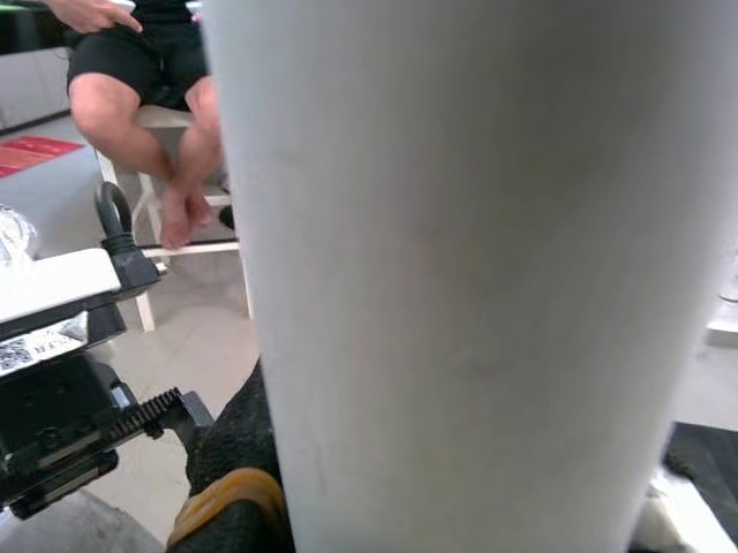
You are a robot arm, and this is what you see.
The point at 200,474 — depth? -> 6.4 centimetres.
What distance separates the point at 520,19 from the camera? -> 3.9 centimetres.
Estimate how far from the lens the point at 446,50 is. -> 4.0 centimetres.
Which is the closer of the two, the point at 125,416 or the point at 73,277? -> The point at 73,277.
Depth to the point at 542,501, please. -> 5.9 centimetres.
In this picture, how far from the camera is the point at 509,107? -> 4.1 centimetres.
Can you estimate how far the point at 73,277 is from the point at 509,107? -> 13.5 centimetres.
